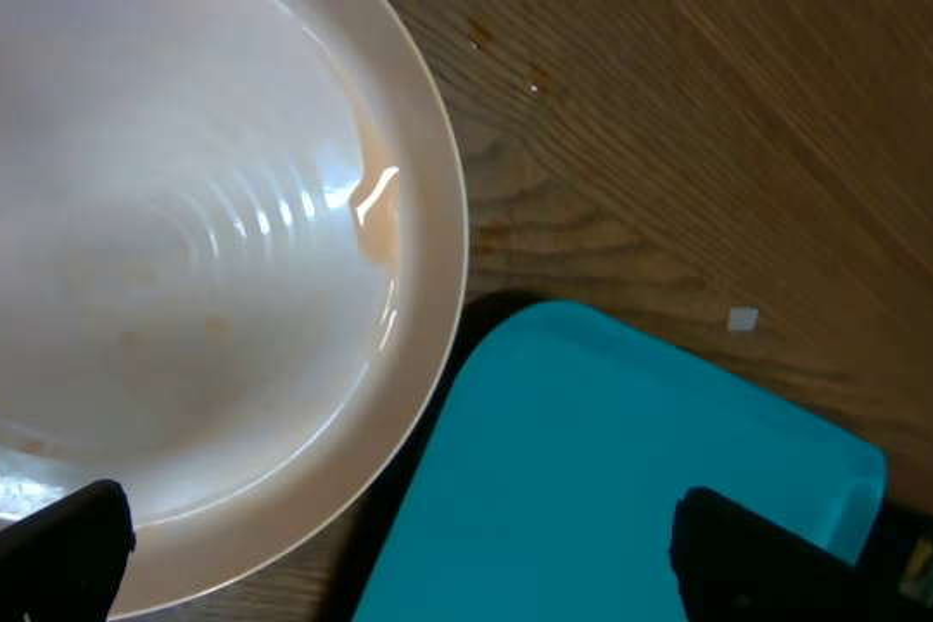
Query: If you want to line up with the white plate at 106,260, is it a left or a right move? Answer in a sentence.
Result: The answer is left.
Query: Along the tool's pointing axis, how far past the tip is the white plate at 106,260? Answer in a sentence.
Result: That'd be 7.6 centimeters.
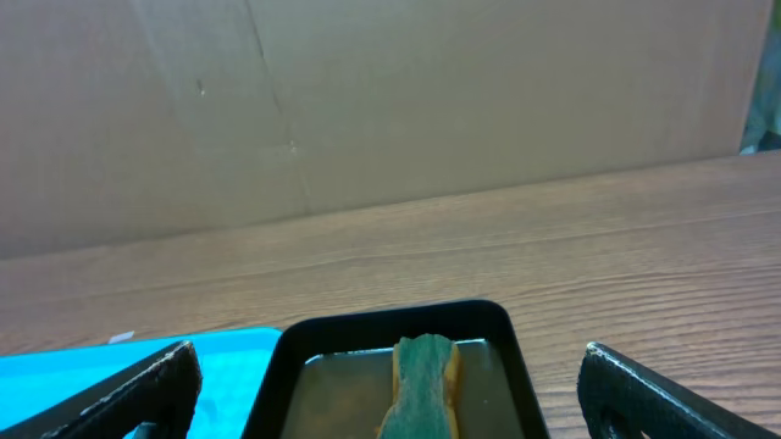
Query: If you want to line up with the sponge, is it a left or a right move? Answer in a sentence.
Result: The answer is right.
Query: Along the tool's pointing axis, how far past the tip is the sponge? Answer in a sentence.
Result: That'd be 13.4 centimeters.
